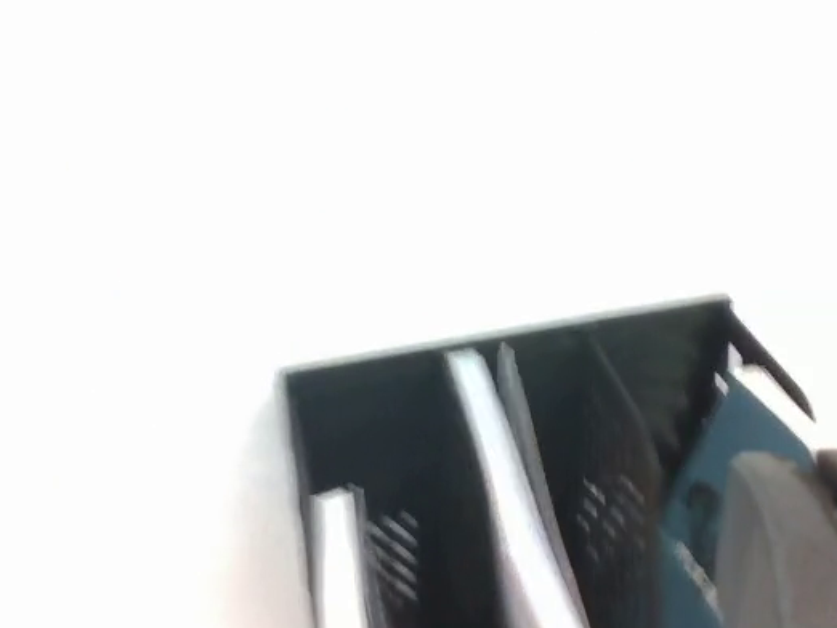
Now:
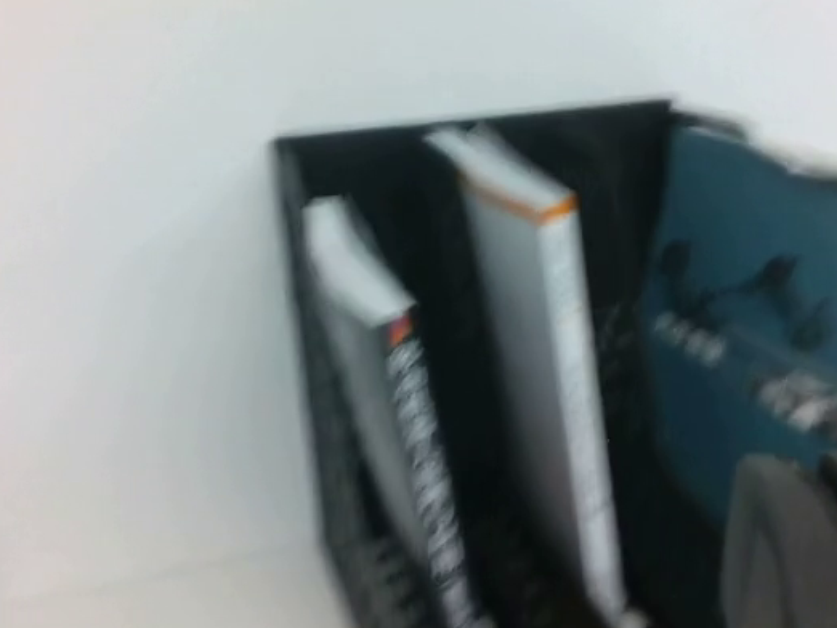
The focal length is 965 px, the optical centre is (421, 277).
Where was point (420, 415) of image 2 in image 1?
out of view
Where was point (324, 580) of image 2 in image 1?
out of view
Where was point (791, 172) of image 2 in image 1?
hidden
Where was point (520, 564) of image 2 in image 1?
out of view
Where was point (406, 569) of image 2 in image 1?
out of view
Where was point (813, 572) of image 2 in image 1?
on the gripper
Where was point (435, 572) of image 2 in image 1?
out of view
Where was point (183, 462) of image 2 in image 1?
out of view
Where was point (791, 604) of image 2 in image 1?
on the gripper
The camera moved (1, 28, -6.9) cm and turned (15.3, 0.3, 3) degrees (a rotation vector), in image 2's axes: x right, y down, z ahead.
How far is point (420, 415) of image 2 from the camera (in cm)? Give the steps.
Same point in image 1: out of view, so can't triangulate
Depth by eye: about 36.5 cm
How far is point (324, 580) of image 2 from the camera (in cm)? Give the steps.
Same point in image 1: out of view, so can't triangulate
Depth by eye: about 61.1 cm
